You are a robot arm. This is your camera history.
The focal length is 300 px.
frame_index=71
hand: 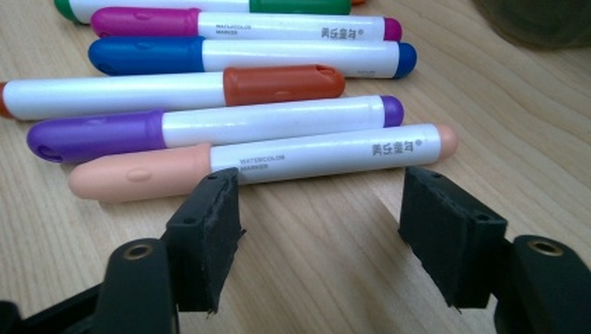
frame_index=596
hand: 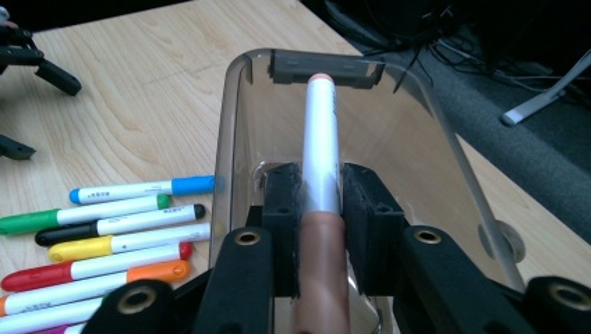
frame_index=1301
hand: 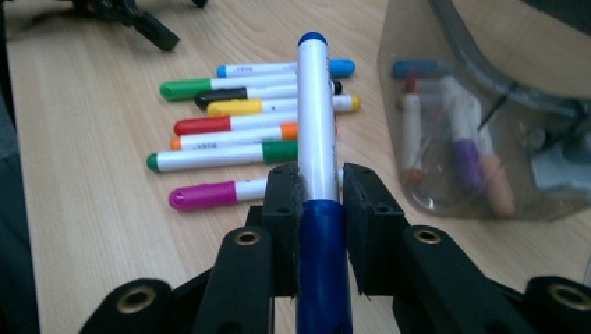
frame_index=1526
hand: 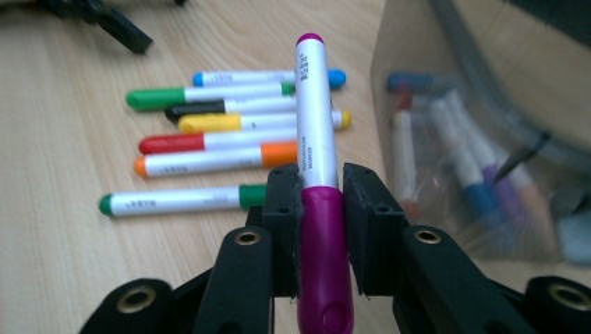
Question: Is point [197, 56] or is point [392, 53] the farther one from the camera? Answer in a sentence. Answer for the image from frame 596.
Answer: The more distant is point [392, 53].

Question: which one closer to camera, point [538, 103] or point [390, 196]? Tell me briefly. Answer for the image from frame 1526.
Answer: Going with point [390, 196].

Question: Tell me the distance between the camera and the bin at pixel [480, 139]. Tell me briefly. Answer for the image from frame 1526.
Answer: 10.9 centimeters, roughly.

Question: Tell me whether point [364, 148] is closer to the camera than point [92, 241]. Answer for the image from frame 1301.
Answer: no

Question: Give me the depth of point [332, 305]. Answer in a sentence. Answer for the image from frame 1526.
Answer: It's roughly 8.1 centimeters from the lens.

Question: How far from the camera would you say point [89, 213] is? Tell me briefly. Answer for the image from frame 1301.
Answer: Around 21.7 centimeters.

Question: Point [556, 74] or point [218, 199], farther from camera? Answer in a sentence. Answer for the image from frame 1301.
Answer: The farther one is point [556, 74].

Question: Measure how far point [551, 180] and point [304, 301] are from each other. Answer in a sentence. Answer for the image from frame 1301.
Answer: The distance is about 11.5 centimeters.

